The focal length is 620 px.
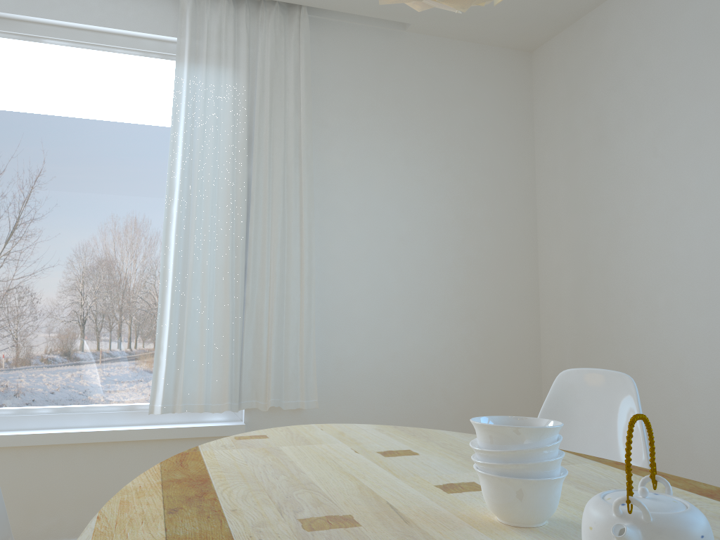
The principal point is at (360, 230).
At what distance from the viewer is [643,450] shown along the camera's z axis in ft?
5.86

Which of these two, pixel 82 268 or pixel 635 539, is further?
pixel 82 268

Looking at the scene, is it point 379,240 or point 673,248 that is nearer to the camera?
point 673,248

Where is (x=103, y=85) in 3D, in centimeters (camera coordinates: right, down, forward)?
(-128, -73, 312)

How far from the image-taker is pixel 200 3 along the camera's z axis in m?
3.20

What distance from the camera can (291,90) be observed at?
3275 millimetres

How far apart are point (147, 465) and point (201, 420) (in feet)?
1.01

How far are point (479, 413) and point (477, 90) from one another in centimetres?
187

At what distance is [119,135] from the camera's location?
3.11 meters

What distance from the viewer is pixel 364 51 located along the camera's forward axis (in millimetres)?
3503

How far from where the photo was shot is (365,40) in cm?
352

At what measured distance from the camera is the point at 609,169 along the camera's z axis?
315cm

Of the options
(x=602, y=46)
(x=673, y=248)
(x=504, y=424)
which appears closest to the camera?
(x=504, y=424)

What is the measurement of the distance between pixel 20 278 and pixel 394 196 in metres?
1.90

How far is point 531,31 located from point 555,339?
1767 millimetres

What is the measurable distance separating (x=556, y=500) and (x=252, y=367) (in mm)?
2193

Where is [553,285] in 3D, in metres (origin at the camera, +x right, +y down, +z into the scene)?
(1.10, 0.31, 3.54)

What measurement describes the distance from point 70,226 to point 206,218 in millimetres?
647

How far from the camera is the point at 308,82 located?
330 centimetres

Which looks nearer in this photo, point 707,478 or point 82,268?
point 707,478

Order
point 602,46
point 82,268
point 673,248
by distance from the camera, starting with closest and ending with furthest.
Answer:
point 673,248 → point 82,268 → point 602,46

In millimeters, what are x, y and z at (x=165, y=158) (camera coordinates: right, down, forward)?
(-990, -368, 3169)

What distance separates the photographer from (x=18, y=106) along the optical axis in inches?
117
